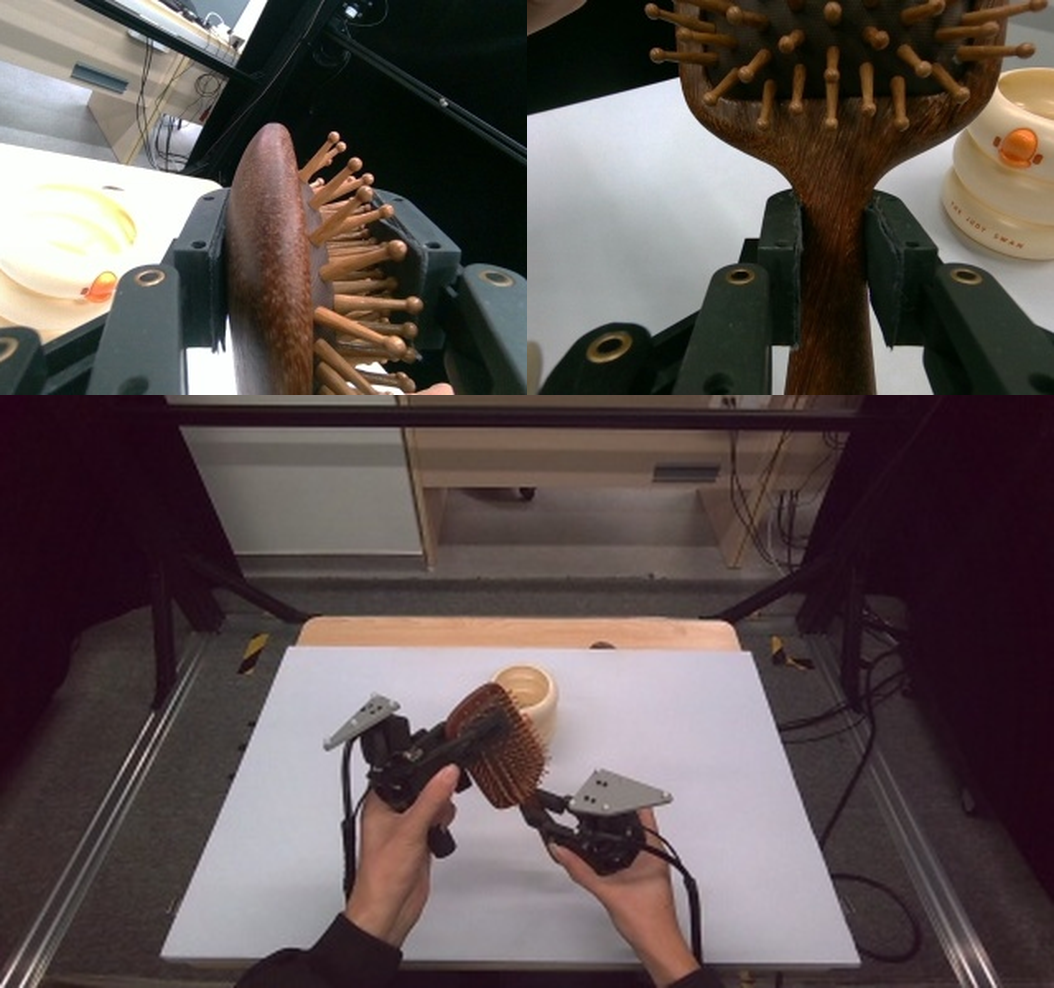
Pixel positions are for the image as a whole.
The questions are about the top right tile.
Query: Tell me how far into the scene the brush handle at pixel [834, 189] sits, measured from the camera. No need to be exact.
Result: 8 centimeters
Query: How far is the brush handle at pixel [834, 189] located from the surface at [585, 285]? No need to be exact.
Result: 22 centimeters
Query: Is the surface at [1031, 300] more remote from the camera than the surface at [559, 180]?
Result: no
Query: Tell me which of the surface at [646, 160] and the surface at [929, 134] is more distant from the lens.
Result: the surface at [646, 160]
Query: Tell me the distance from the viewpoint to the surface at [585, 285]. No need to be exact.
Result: 24 centimeters
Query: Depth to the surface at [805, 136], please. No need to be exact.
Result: 8 centimeters
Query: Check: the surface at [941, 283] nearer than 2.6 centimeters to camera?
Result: no
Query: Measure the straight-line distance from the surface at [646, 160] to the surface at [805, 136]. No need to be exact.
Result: 30 centimeters
